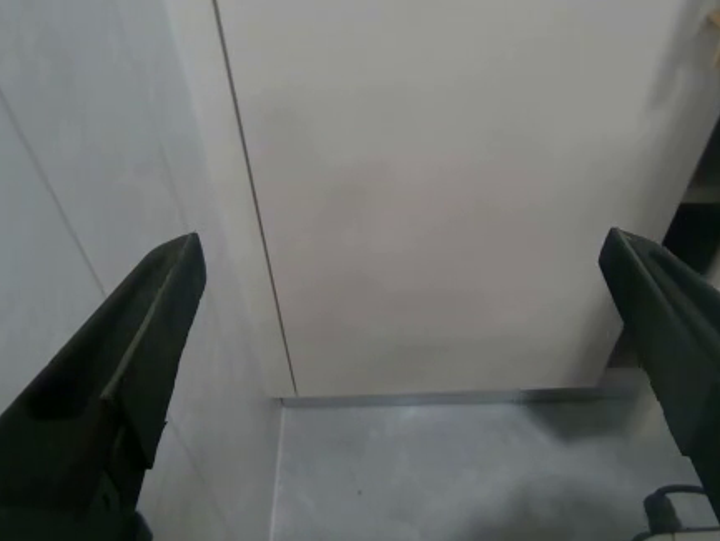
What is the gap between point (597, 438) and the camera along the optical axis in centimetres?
75.0

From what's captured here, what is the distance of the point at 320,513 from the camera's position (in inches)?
27.26

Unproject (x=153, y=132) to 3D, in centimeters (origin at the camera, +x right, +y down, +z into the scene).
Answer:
(-13.4, -9.0, 35.4)

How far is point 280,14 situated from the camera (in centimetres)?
39.4

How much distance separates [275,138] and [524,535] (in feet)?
1.86

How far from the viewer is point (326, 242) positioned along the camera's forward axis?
0.55m

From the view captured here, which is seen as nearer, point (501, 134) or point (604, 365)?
point (501, 134)

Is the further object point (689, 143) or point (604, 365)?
point (604, 365)

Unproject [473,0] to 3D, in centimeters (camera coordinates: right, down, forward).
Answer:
(8.3, -19.7, 39.4)

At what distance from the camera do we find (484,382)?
72.2cm

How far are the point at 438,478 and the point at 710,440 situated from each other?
680mm

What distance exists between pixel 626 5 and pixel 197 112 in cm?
34.2

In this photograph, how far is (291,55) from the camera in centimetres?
41.6

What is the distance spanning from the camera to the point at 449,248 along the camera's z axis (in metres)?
0.56

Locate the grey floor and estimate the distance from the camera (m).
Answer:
[451,466], 0.731 m

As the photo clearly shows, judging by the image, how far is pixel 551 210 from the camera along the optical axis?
53.3 cm

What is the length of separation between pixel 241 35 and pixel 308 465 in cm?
54.6
